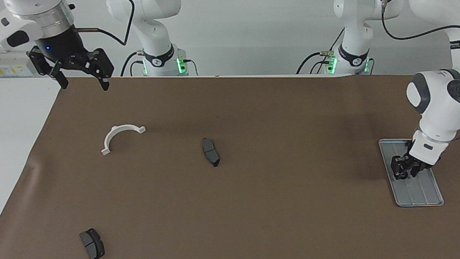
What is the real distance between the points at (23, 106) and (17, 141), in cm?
16.5
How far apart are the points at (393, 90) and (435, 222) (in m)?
0.516
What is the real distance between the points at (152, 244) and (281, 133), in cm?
52.9
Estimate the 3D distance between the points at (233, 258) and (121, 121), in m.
0.617
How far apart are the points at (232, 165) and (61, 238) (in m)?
0.509
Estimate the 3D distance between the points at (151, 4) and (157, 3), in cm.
2.0
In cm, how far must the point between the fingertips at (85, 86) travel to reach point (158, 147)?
36.8
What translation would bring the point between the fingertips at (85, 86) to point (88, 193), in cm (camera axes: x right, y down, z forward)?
-11.7, 28.2, 22.8
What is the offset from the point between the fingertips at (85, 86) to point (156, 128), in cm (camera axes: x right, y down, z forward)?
3.8, 8.4, 37.7
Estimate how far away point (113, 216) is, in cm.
90.5
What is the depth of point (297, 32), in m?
1.842
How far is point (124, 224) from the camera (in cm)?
89.1
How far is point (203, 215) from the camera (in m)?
0.911
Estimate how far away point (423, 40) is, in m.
1.918
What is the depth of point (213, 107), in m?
1.154
